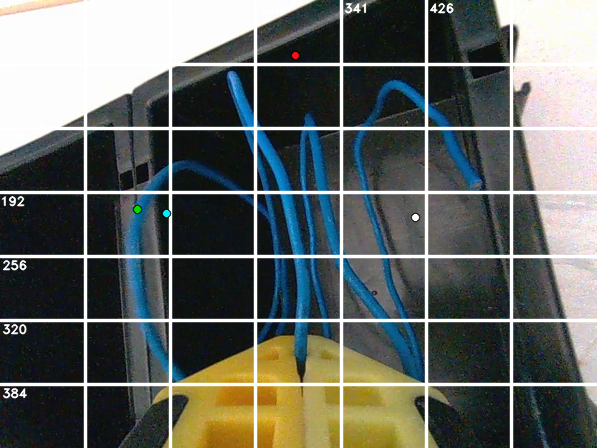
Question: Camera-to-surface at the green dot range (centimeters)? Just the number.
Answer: 12.2

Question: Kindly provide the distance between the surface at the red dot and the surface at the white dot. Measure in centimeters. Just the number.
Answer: 8.6

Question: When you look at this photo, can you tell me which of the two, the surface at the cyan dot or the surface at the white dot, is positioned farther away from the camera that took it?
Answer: surface at the white dot

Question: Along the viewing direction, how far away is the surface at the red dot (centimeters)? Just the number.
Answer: 11.4

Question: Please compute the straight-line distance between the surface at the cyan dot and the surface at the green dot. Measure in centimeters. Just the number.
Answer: 1.1

